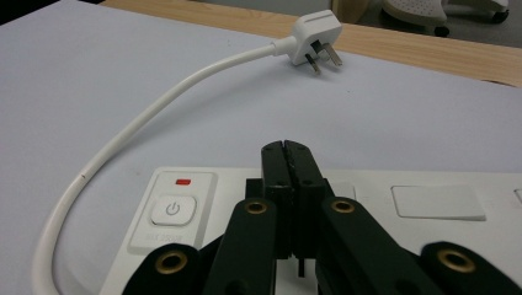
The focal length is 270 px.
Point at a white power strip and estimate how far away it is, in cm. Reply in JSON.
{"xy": [430, 203], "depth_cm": 10.0}
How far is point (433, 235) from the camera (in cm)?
9.2
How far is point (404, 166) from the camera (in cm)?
14.2
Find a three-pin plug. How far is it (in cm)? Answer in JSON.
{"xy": [315, 37], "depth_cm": 18.9}
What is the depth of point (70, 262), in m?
0.125
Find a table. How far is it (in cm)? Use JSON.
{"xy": [92, 68], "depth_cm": 25.4}
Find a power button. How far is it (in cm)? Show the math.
Location: (172, 209)
Edges: (152, 210), (195, 210)
Span in pixels = 195 - 152 = 43 px
Physical span ≈ 1.8 cm
Distance = focal length × physical span / span in pixels = 270 × 1.8 / 43 = 11.3 cm
